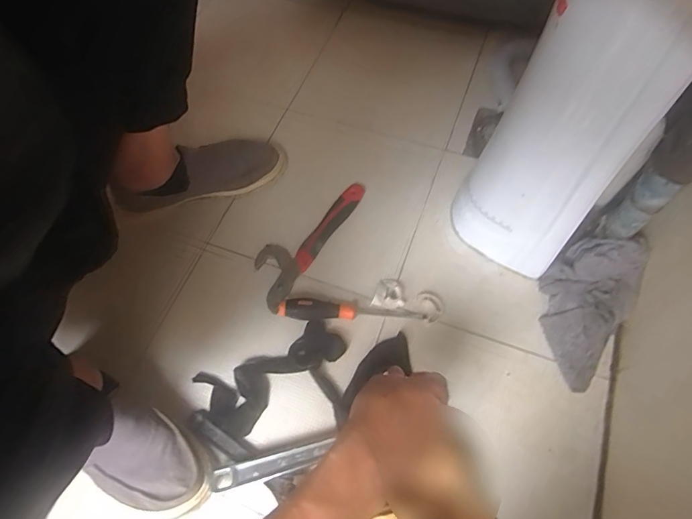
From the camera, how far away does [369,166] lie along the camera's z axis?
28.65 inches

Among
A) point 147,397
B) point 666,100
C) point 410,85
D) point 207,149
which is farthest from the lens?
point 410,85

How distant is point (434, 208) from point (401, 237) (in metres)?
0.07

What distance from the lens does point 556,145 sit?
45.3 cm

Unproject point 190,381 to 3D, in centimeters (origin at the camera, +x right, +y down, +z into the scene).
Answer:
(-20.7, 16.3, 56.2)

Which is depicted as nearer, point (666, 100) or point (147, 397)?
point (666, 100)

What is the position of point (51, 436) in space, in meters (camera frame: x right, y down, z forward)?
(-0.171, 0.103, 0.246)

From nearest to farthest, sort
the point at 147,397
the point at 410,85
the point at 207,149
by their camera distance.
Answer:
the point at 147,397 → the point at 207,149 → the point at 410,85

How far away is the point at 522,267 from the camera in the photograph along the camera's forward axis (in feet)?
1.96

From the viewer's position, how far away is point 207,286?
25.22 inches

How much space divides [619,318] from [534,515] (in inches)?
10.41

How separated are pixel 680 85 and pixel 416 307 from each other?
14.57 inches

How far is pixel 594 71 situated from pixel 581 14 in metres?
0.06

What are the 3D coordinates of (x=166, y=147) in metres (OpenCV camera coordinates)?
(-0.254, -0.159, 0.598)

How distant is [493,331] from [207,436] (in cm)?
39.7

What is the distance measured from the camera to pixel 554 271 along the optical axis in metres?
0.59

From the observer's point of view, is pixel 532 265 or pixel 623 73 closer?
pixel 623 73

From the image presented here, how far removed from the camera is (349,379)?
55.4cm

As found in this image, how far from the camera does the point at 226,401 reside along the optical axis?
55.3 cm

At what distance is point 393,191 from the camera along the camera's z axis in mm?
704

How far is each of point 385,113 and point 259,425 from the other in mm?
569

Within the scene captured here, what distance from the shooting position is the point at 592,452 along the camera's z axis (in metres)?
0.50

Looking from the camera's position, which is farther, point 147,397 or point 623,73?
point 147,397
